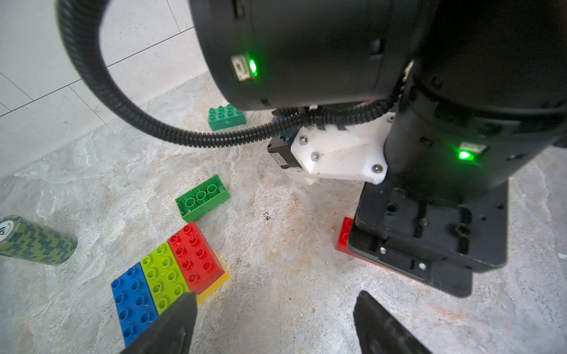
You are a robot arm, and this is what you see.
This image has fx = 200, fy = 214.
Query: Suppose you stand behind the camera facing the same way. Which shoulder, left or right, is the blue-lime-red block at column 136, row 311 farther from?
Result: right
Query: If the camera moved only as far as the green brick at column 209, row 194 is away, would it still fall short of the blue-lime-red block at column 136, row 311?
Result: no
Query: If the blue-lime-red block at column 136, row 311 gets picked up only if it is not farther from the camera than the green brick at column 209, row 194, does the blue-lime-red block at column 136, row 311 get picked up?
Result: yes
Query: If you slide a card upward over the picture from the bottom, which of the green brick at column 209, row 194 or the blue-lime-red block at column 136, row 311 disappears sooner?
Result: the blue-lime-red block
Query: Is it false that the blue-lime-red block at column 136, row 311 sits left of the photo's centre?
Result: no
